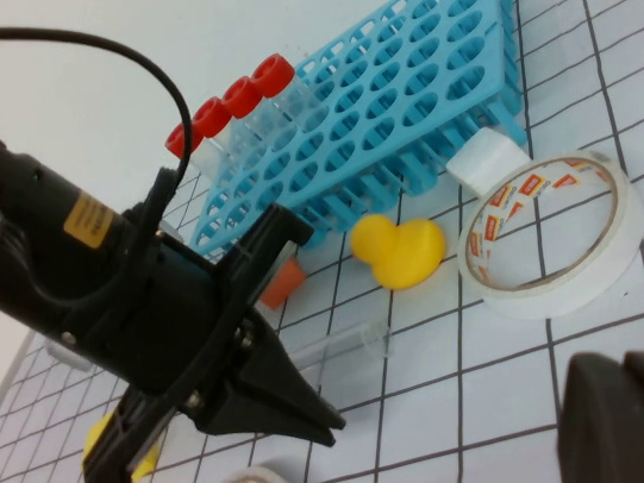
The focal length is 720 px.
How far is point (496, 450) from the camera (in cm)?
31.3
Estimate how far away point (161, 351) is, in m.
0.295
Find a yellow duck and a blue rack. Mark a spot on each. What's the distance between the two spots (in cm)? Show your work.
Yellow duck: pixel (400, 251), depth ≈ 40.7 cm
Blue rack: pixel (426, 91), depth ≈ 44.1 cm
Offset in the image plane ≈ 9.9 cm
Depth offset = 44.1 - 40.7 = 3.4 cm
Total distance = √(offset in the image plane² + depth offset²) = √(9.9² + 3.4²) = 10.5 cm
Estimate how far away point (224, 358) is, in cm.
30.9
